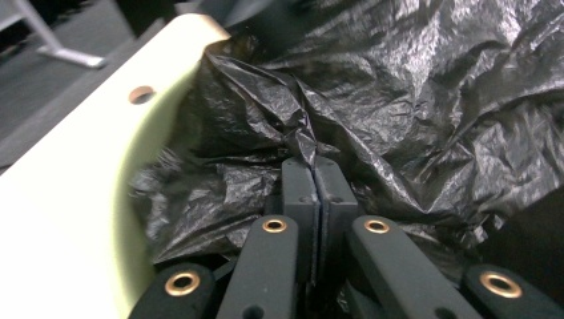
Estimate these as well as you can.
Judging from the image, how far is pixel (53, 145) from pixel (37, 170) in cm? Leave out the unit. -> 5
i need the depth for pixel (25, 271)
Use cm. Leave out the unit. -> 31
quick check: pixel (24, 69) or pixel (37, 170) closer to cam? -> pixel (37, 170)
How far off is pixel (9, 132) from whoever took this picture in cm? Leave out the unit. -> 139
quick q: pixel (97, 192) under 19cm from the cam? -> Nope.
